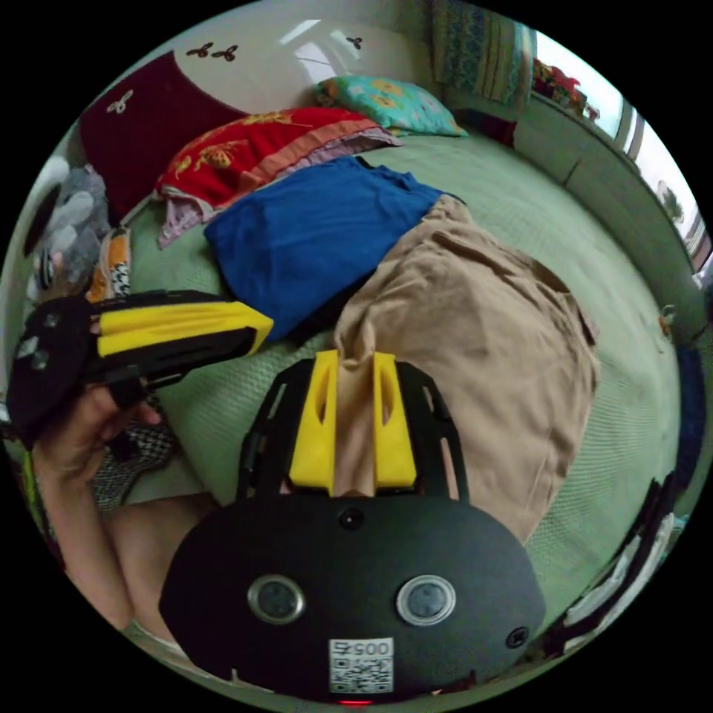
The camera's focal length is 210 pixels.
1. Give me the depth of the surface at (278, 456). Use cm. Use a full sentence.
Relative to the camera, the surface at (278, 456) sits at a depth of 6.4 cm.
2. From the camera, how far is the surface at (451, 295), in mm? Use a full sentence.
In this image, the depth of the surface at (451, 295) is roughly 158 mm.
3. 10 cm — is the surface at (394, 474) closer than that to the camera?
Yes
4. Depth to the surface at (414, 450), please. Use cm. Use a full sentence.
The estimated depth of the surface at (414, 450) from the camera is 6.8 cm.
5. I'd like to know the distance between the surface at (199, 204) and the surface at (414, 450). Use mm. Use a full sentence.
The Euclidean distance from the surface at (199, 204) to the surface at (414, 450) measures 437 mm.
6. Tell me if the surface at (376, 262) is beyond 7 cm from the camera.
Yes
